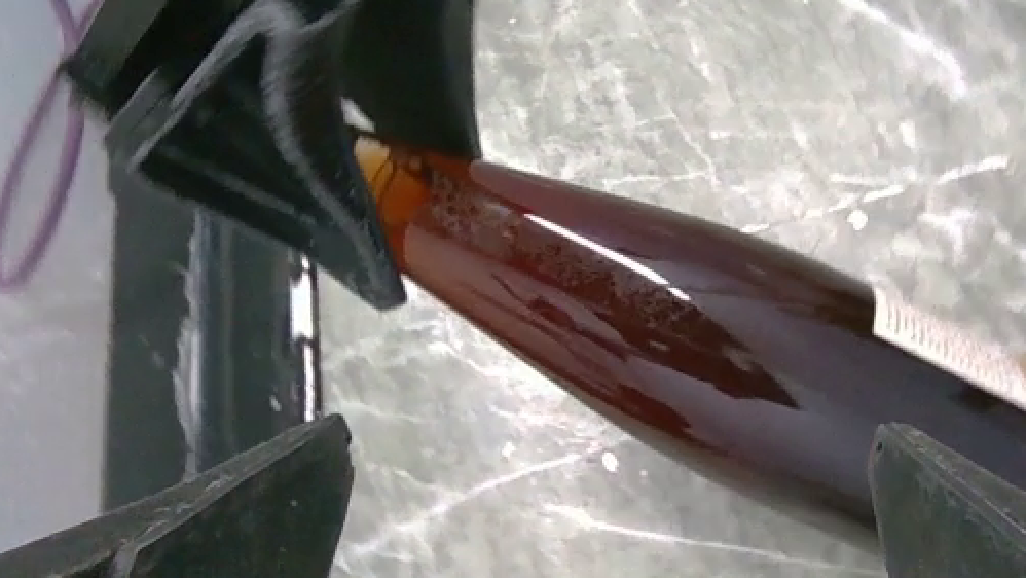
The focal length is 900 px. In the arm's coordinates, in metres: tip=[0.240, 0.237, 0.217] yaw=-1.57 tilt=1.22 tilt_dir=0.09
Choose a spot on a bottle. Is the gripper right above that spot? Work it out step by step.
Bottle: pixel (722, 346)
Going straight down, the gripper lands at: (766, 560)
Error right in the image ≈ 0.007 m (measured parallel to the ground, though from here the point appears left of the landing spot)
Error up in the image ≈ 0.044 m
Image right, in the arm's axes = (cos(yaw), sin(yaw)) = (cos(-1.57), sin(-1.57)) = (0.001, -1.000)
Image up, in the arm's axes = (-sin(yaw), cos(yaw)) = (1.000, 0.001)
Move = error right × image right + error up × image up = 0.007 × (0.001, -1.000) + 0.044 × (1.000, 0.001) = (0.044, -0.007) m
Target = tip + move = (0.240, 0.237) + (0.044, -0.007) = (0.284, 0.230) m
Length of the move = √(0.044² + (-0.007)²) = 0.045 m
Lined up (within 0.02 m)? 0.045 ≥ 0.02, so no
